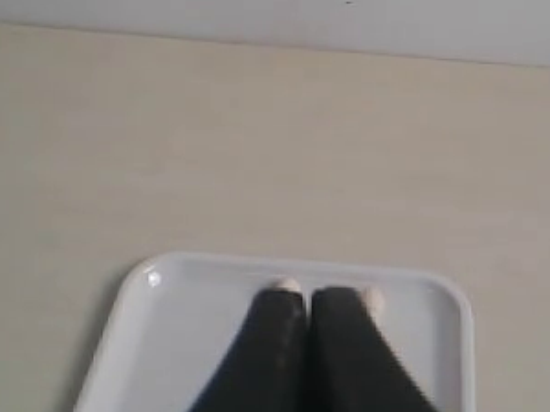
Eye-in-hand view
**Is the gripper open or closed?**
The gripper looks closed or almost closed.

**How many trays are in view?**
One tray

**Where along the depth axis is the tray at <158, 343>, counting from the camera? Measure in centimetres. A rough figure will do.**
Close to 50cm.

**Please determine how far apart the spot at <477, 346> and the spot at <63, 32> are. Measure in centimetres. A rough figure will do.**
My estimate is 43cm.

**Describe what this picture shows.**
Two dark gripper fingers reach over a white tray on a pale tan surface, with small pale pinkish shapes partly visible beside the fingertips.

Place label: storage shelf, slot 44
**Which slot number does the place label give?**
Slot 44

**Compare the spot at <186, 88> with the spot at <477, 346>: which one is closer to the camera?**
Going with the spot at <477, 346>.

